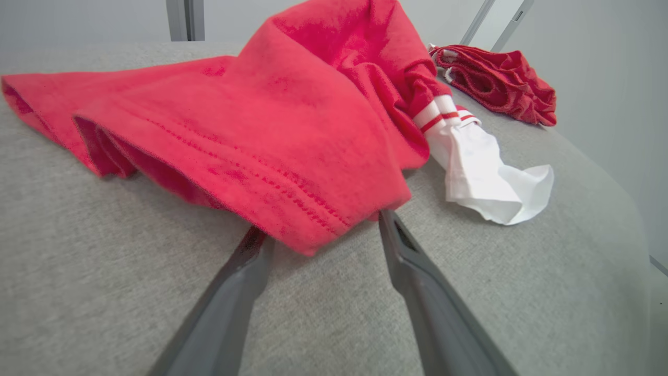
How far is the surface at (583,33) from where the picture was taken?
723 mm.
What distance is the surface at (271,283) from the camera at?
103 mm.
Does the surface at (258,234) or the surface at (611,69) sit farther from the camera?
The surface at (611,69).
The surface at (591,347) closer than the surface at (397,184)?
Nope.
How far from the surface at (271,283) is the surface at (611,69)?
1098 mm.
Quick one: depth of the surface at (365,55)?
175 mm.
